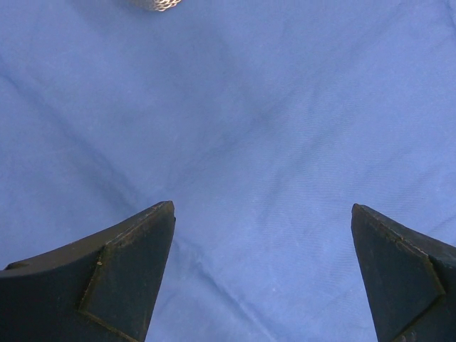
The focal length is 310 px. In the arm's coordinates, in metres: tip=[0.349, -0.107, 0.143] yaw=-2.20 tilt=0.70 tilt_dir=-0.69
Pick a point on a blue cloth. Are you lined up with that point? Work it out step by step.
Blue cloth: at (268, 112)
Spot straight below the gripper: (256, 168)
Offset right in the image ≈ 0.010 m
Offset up in the image ≈ 0.048 m
Image right, in the arm's axes = (cos(yaw), sin(yaw)) = (cos(-2.20), sin(-2.20)) = (-0.589, -0.808)
Image up, in the arm's axes = (-sin(yaw), cos(yaw)) = (0.808, -0.589)
Move = offset right * image right + offset up * image up = 0.010 * (-0.589, -0.808) + 0.048 * (0.808, -0.589) = (0.033, -0.036) m
New position = tip + move = (0.349, -0.107) + (0.033, -0.036) = (0.382, -0.143) m
Length of the move = sqrt(0.033^2 + (-0.036)^2) = 0.049 m
Lined up (within 0.02 m)? 0.049 >= 0.02, so no
